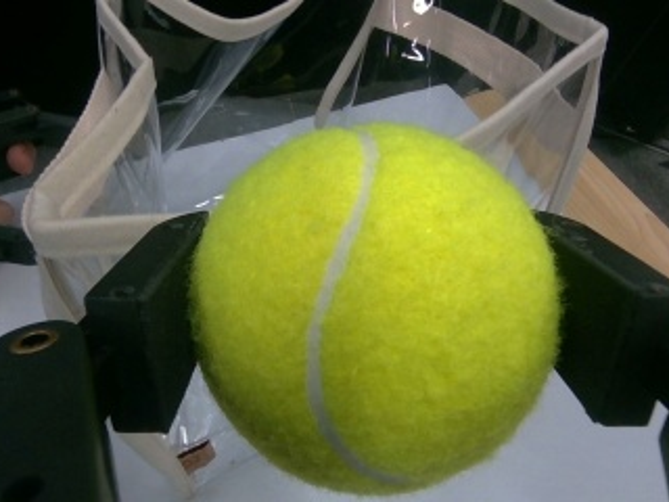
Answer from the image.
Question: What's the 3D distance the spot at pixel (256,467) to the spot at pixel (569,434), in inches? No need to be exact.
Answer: 8 in

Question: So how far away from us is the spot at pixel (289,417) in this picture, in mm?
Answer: 67 mm

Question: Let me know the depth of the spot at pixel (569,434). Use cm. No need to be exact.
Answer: 29 cm

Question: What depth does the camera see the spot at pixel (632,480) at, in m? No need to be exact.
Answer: 0.28 m

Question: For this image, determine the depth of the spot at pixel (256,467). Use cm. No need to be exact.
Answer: 28 cm

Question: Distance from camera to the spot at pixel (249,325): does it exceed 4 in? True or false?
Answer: false

